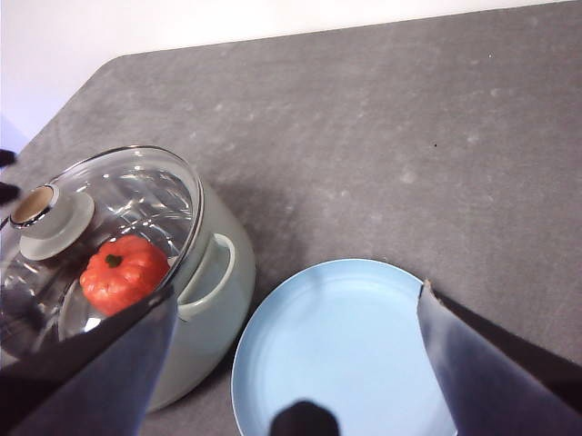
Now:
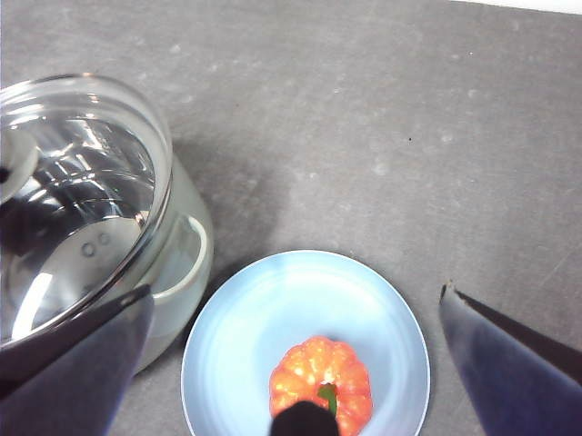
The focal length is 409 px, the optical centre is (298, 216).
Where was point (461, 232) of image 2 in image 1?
[496, 225]
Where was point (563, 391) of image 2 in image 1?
on the gripper
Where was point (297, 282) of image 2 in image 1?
[335, 292]
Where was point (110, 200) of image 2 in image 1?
[166, 239]
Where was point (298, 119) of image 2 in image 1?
[327, 146]
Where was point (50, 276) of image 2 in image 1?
hidden
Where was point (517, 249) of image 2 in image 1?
[559, 233]
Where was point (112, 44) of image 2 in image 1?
[167, 113]
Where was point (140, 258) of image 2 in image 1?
[179, 272]
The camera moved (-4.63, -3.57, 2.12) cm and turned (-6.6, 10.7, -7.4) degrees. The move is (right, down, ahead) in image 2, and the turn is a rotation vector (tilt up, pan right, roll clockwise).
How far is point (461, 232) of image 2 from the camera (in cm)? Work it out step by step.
Match in image 1: (496, 225)
Lens distortion: small
Without the rotation = (496, 225) rotated by (6.6, -10.7, 7.4) degrees = (409, 198)
Parallax in x = 409 - 461 = -52 px
Pixels from centre = 409 - 298 = 111 px
Depth = (focal length * move right - pixels from centre * move ahead) / parallax = (409 * (-4.63) - 111 * 2.12) / (-52) = (-1893.67 - 235.32) / (-52) = -2128.99 / (-52) = 40.9 cm
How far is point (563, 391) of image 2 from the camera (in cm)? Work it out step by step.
Match in image 1: it moves with the camera, so can't triangulate
Estimated depth ≈ 7.9 cm
